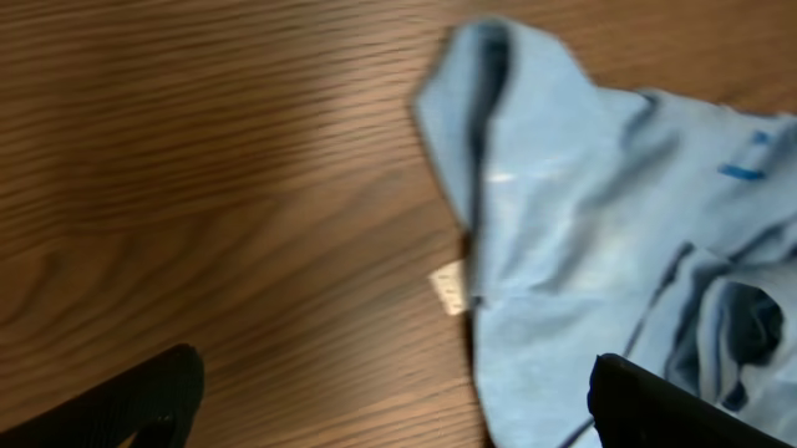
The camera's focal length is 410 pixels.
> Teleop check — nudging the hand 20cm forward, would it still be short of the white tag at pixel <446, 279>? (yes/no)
no
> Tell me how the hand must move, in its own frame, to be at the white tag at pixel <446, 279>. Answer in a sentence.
Go 2.4cm to the right, 4.1cm down and 9.8cm forward.
